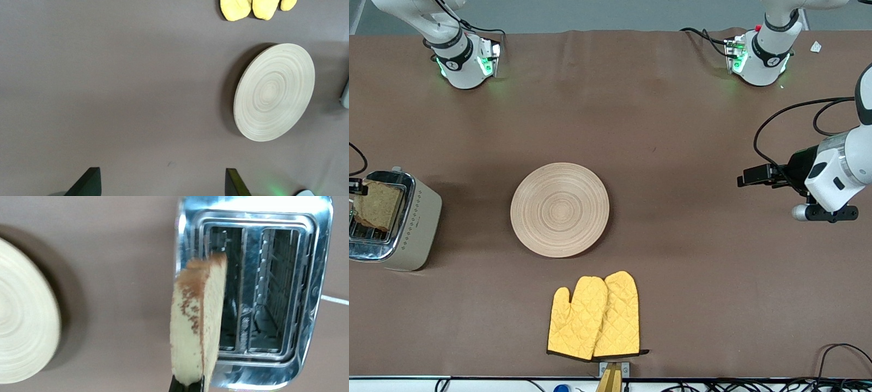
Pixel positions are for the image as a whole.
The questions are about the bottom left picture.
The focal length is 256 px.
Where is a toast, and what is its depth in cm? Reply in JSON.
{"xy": [197, 320], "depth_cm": 14.1}
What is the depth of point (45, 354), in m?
0.47
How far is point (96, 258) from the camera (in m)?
0.45
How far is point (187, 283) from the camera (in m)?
0.15
